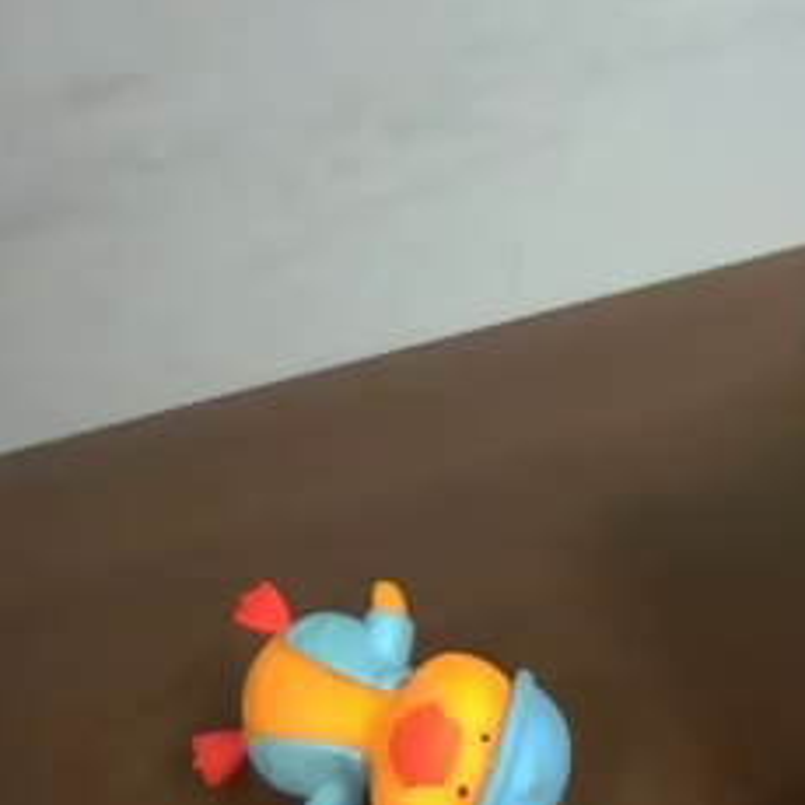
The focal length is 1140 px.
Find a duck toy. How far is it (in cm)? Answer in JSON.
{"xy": [425, 743], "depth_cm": 29.1}
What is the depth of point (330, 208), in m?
0.586
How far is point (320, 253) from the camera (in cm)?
59.6
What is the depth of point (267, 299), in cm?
60.2
